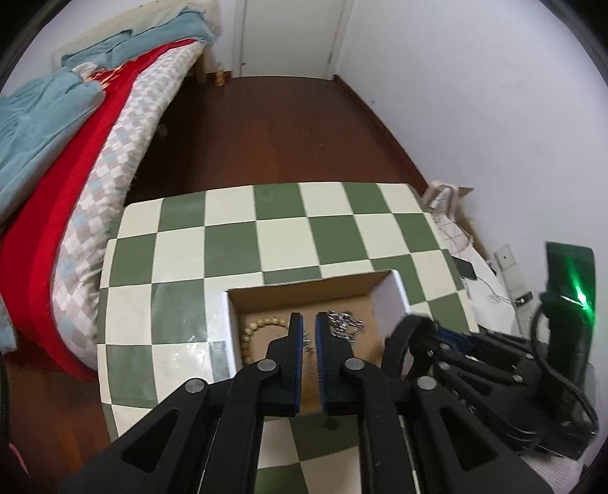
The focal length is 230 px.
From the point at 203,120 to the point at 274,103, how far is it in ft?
1.680

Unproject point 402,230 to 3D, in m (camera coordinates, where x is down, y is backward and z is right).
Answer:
(-0.045, -0.368, 0.162)

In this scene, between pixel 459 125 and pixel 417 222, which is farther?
pixel 459 125

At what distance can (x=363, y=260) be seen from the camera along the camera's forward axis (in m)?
0.327

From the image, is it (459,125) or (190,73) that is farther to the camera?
(190,73)

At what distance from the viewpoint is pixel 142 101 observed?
0.457 meters

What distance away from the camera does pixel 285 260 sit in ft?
1.004

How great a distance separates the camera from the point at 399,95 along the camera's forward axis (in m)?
1.058

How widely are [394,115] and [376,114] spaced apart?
0.223m

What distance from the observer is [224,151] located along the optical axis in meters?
1.027

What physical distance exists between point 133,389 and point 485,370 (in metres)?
0.343

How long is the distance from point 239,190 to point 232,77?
6.529ft

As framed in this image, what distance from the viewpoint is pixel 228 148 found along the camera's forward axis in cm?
104.5

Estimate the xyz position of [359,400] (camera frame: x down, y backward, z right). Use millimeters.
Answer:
(44, -61, 17)

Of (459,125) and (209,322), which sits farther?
(459,125)

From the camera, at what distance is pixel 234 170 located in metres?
0.974

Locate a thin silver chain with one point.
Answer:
(306, 340)

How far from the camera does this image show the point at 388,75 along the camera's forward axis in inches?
42.37
